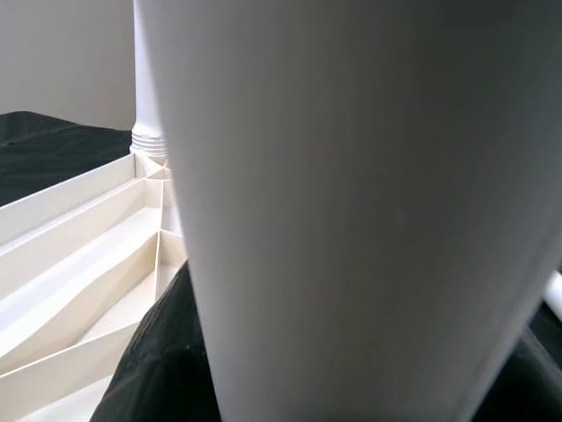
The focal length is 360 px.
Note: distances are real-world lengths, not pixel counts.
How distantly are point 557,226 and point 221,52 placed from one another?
54 millimetres

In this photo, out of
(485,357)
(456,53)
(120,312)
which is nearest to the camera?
(456,53)

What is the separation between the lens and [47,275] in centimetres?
26.2

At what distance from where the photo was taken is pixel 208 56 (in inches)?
1.79

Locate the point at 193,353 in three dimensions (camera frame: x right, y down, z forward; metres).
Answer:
(-0.015, 0.025, 0.063)

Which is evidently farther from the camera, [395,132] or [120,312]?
[120,312]

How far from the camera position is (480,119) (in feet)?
0.144

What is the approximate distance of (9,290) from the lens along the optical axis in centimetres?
24.1

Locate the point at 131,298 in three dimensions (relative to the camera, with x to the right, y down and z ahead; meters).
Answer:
(-0.106, 0.062, 0.255)

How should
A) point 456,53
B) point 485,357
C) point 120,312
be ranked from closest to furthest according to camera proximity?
point 456,53, point 485,357, point 120,312

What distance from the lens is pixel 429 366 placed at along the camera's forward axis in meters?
0.060

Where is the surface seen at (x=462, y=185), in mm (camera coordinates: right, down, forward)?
(24, -3, 48)

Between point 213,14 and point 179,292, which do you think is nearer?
point 213,14

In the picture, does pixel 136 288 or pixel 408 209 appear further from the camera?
pixel 136 288

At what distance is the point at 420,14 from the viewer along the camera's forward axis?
0.040m

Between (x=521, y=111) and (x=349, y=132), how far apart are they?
21 mm

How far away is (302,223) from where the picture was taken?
0.049 metres

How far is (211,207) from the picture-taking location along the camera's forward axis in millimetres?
54

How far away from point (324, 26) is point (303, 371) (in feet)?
0.170

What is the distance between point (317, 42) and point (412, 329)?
0.044 metres

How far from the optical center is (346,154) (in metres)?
0.046

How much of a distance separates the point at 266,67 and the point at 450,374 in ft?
0.189

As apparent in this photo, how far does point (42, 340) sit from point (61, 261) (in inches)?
4.11
